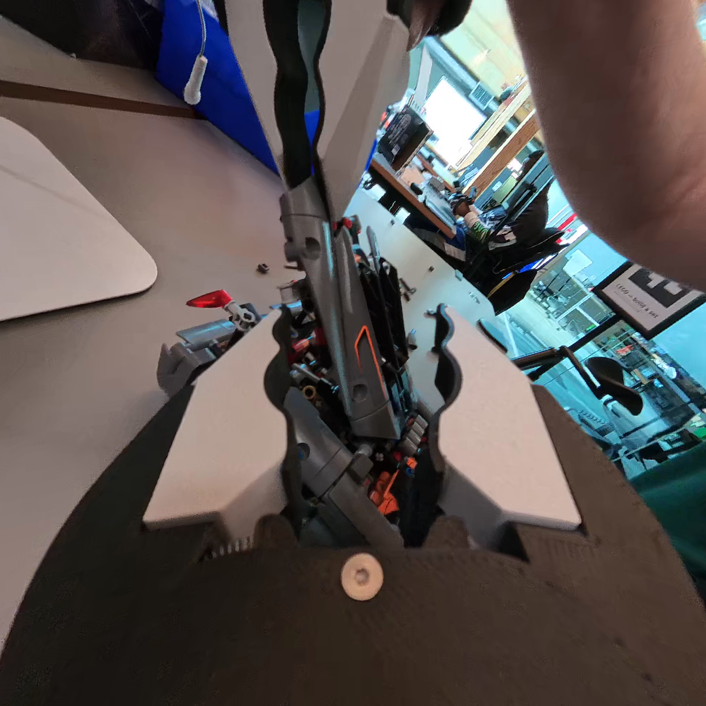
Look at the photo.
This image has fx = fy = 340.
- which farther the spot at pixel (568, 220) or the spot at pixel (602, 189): The spot at pixel (568, 220)
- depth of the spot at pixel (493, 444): 73 millimetres
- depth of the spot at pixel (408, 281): 532 millimetres
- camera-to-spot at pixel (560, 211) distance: 4680 millimetres
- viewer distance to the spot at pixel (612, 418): 3532 millimetres
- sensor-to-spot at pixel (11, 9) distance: 308 millimetres
